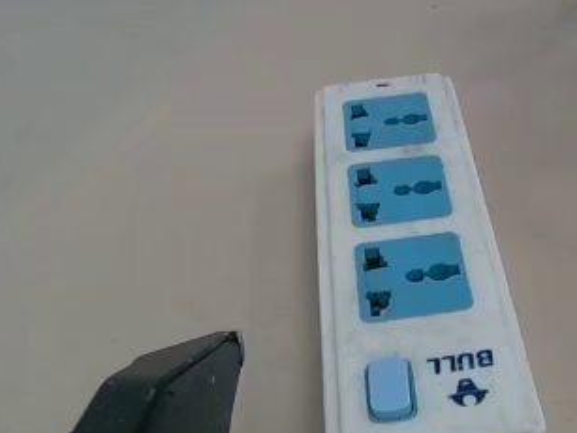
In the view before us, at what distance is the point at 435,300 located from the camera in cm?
20.3

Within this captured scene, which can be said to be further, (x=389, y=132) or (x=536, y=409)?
(x=389, y=132)

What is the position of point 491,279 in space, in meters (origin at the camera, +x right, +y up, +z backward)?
(0.057, -0.018, -0.204)

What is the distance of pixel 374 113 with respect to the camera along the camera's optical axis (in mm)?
273

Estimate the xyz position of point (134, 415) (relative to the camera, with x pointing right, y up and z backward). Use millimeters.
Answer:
(-15, -19, -73)

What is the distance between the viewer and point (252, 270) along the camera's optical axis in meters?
0.277

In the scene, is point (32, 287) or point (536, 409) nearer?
point (536, 409)

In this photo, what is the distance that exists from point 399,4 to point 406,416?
275 millimetres

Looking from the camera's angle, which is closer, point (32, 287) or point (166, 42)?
point (32, 287)

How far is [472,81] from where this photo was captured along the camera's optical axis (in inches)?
13.30

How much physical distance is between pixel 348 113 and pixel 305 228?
0.046 metres

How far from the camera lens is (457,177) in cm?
24.0

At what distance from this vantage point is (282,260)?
0.279 meters

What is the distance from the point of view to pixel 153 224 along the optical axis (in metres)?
0.304

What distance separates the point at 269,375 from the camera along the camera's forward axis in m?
0.242

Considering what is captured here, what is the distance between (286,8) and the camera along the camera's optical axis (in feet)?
1.359

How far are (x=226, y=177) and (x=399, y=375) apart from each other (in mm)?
155

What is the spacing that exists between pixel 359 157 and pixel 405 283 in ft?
0.205

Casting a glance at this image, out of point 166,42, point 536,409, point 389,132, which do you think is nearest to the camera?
point 536,409

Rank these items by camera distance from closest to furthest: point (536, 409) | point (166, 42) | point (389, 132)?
point (536, 409) → point (389, 132) → point (166, 42)

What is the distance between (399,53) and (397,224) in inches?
6.25

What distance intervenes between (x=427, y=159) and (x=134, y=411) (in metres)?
0.189

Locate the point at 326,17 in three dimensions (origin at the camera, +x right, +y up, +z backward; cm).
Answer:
(2.1, 10.2, -40.1)
